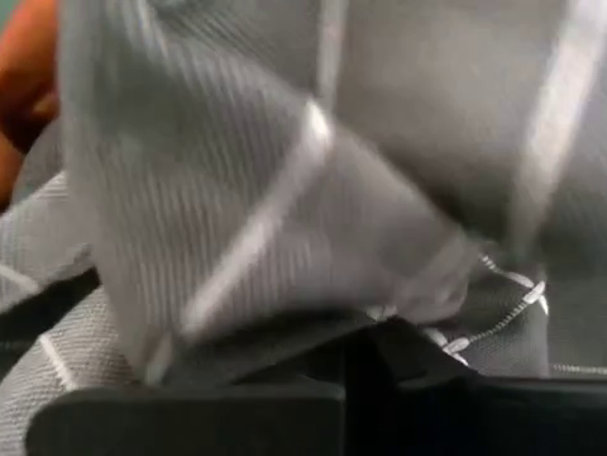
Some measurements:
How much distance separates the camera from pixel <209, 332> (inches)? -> Roughly 2.7 inches.
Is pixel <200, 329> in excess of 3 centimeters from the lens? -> yes
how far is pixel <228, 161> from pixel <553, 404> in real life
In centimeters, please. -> Close to 5.3 centimeters.
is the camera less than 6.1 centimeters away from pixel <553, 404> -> yes
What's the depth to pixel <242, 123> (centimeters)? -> 6.6 centimeters.
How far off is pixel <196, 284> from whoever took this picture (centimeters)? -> Its depth is about 6.9 centimeters.
